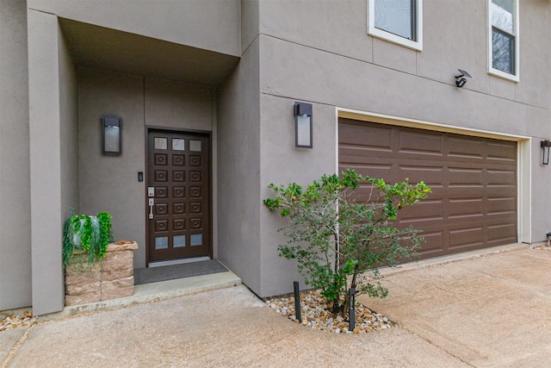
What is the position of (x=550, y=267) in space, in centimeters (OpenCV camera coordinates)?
(419, 127, 432)

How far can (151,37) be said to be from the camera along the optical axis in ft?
9.89

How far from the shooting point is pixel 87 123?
3.59m

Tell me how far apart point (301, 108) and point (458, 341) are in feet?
8.51

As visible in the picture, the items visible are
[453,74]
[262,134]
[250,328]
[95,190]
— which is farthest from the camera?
[453,74]

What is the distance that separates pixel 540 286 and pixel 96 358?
4.86 metres

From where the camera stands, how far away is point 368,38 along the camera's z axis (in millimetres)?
3719

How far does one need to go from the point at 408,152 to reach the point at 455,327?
2.56m

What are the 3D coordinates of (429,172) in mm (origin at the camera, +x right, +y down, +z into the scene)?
(2460, -179, 4547)

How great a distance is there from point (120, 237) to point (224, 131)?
2023 millimetres

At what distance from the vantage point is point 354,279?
8.47ft

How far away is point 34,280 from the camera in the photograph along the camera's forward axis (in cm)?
260

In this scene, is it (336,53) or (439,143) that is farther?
(439,143)

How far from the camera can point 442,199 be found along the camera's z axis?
185 inches

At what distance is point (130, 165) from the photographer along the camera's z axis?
3838 millimetres

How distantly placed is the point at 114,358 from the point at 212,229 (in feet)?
7.89

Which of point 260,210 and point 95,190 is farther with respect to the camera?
point 95,190

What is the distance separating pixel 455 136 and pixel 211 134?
4.09m

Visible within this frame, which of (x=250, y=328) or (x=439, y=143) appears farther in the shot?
(x=439, y=143)

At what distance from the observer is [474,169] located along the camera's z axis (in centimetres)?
512

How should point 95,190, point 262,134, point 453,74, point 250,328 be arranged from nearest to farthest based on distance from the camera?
point 250,328 → point 262,134 → point 95,190 → point 453,74

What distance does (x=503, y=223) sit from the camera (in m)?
5.52

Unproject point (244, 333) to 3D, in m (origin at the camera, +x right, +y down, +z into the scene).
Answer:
(-0.27, 1.28, 2.44)
